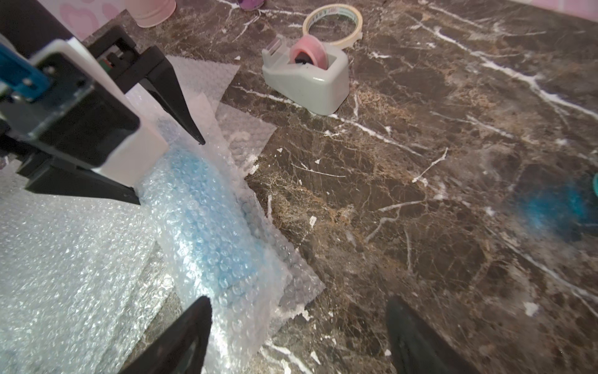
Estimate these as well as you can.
**In the approach direction, what's the distance between the fingertips and the pale masking tape roll seen at [349, 13]? Answer in a sentence.**
Ignoring sideways offset, the pale masking tape roll seen at [349, 13] is ahead of the fingertips along the gripper's axis by 14 inches.

**In the approach direction, what's the distance between the fingertips and the bubble wrap seen at [79, 308]? Answer in a sentence.**
Ignoring sideways offset, the bubble wrap seen at [79, 308] is ahead of the fingertips along the gripper's axis by 3 inches.

**In the approach direction, what's the distance between the fingertips and the white tape dispenser seen at [306, 70]? Answer in a sentence.**
Ignoring sideways offset, the white tape dispenser seen at [306, 70] is ahead of the fingertips along the gripper's axis by 8 inches.

**What translation, sideways and vertical only, points the jaws at the bubble wrap seen at [79, 308]? Answer in a sentence.**
Pointing the fingers straight at the bubble wrap seen at [79, 308] calls for a shift of 9 inches left and 5 inches down.

